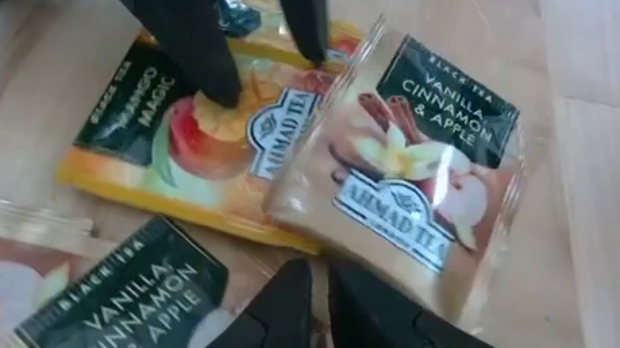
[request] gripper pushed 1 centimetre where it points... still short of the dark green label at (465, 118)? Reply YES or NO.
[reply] YES
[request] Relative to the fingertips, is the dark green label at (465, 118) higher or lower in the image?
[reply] In the image, the dark green label at (465, 118) appears higher than the fingertips.
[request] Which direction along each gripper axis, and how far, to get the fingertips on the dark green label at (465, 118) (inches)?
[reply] It's 1.7 inches to the right, 1.3 inches up and 1.1 inches forward in the gripper's frame.
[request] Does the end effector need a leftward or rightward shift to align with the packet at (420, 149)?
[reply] Right!
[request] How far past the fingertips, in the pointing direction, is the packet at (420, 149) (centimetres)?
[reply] Approximately 1.6 centimetres.
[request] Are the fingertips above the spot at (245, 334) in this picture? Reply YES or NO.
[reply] YES.
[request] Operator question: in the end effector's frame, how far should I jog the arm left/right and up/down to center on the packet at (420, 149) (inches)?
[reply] In the tool frame, pointing the fingers straight at the packet at (420, 149) calls for a shift of 1.1 inches to the right and 1.0 inches up.
